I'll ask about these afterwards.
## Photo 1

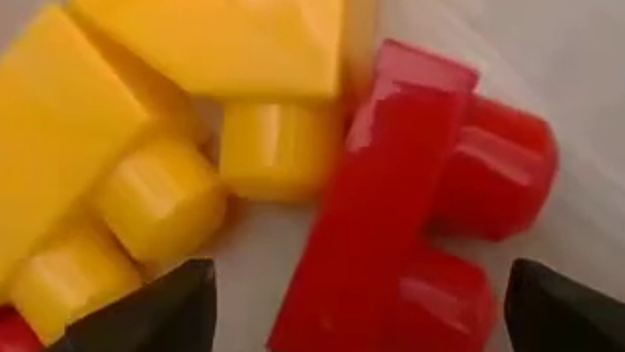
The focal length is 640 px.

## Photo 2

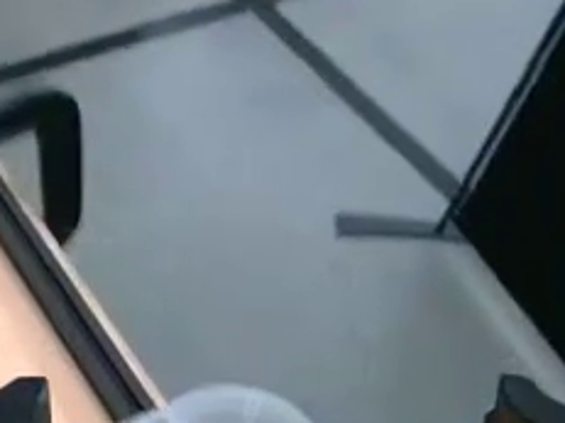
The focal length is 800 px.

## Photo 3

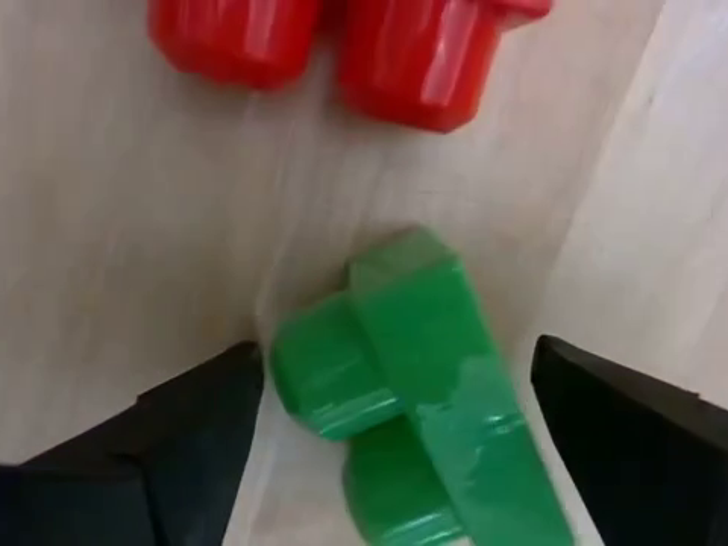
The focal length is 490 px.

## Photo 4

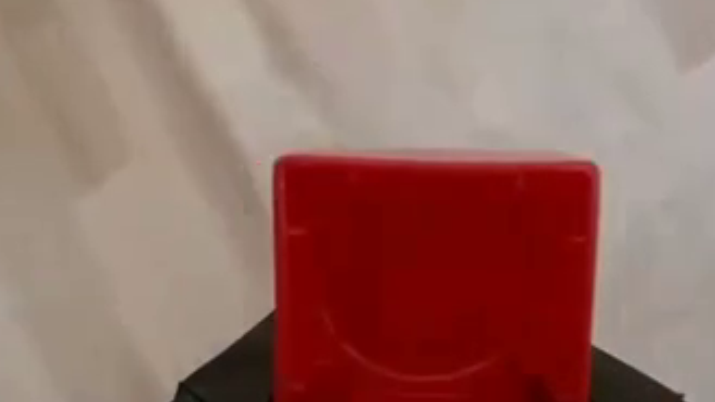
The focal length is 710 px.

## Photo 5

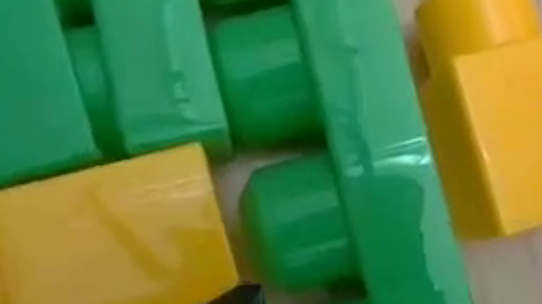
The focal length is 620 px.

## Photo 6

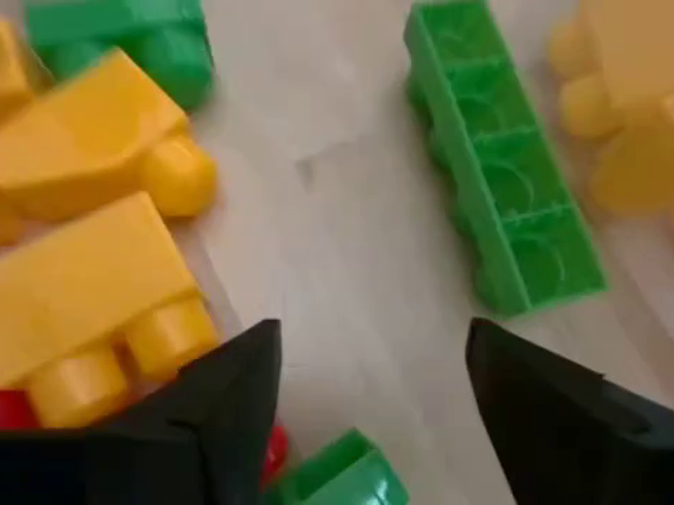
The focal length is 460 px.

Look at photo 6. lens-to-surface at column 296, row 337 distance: 179 millimeters
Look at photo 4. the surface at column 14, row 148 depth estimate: 355 millimeters
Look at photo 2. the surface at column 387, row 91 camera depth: 2093 millimeters
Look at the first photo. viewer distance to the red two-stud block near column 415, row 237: 120 millimeters
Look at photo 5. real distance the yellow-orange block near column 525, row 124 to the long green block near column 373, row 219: 38 millimeters
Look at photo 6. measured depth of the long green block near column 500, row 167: 180 millimeters
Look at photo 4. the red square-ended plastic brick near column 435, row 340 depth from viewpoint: 74 millimeters
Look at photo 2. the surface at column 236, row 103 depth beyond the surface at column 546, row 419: 1870 millimeters
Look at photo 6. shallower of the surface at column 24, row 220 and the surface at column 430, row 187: The surface at column 24, row 220
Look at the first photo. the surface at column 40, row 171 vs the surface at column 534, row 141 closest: The surface at column 534, row 141
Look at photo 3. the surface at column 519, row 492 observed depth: 87 millimeters
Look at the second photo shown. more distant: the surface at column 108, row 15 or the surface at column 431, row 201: The surface at column 108, row 15
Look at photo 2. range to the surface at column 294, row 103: 2004 millimeters
